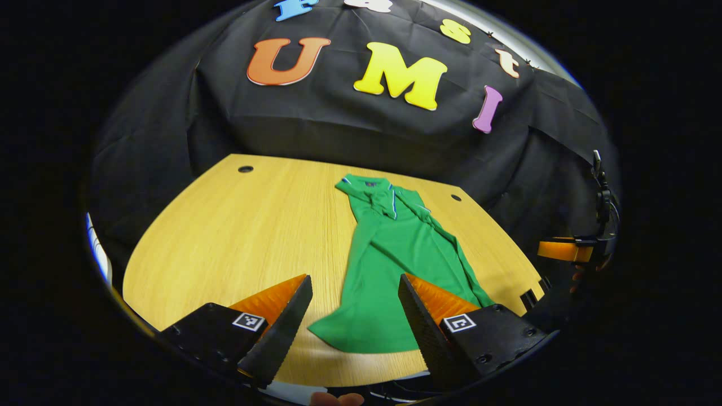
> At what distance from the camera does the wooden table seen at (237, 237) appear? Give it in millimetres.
270 mm
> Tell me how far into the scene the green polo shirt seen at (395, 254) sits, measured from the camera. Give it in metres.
0.328 m
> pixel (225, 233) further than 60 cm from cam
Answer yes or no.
no
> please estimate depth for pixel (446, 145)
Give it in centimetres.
67.5 cm
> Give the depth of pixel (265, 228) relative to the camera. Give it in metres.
0.312 m
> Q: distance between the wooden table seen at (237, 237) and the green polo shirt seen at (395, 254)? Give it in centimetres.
29.9 cm
